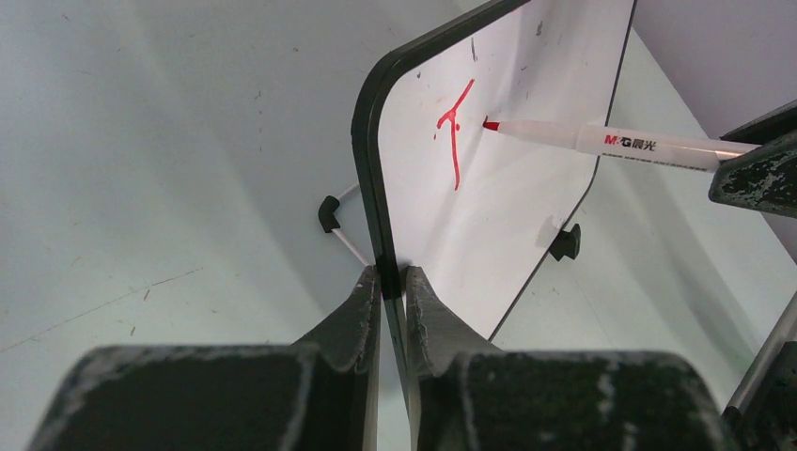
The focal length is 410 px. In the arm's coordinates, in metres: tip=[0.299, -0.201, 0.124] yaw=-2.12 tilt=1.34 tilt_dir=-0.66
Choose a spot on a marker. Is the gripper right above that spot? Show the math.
Marker: pixel (695, 154)
Spot straight below the gripper: (316, 335)
Error right in the image ≈ 0.070 m
Error up in the image ≈ 0.028 m
Image right, in the arm's axes = (cos(yaw), sin(yaw)) = (cos(-2.12), sin(-2.12)) = (-0.522, -0.853)
Image up, in the arm's axes = (-sin(yaw), cos(yaw)) = (0.853, -0.522)
Move = error right · image right + error up · image up = 0.070 · (-0.522, -0.853) + 0.028 · (0.853, -0.522) = (-0.013, -0.074) m
Goal = tip + move = (0.299, -0.201) + (-0.013, -0.074) = (0.286, -0.275) m
Length of the move = √((-0.013)² + (-0.074)²) = 0.075 m
Lined up (within 0.02 m)? 0.075 ≥ 0.02, so no
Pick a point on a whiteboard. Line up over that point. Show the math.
Whiteboard: pixel (474, 193)
Spot straight below the gripper: (316, 335)
Error right in the image ≈ 0.033 m
Error up in the image ≈ 0.041 m
Image right, in the arm's axes = (cos(yaw), sin(yaw)) = (cos(-2.12), sin(-2.12)) = (-0.522, -0.853)
Image up, in the arm's axes = (-sin(yaw), cos(yaw)) = (0.853, -0.522)
Move = error right · image right + error up · image up = 0.033 · (-0.522, -0.853) + 0.041 · (0.853, -0.522) = (0.018, -0.050) m
Goal = tip + move = (0.299, -0.201) + (0.018, -0.050) = (0.317, -0.251) m
Length of the move = √(0.018² + (-0.050)²) = 0.053 m
Lined up before moving (within 0.02 m)? 0.053 ≥ 0.02, so no
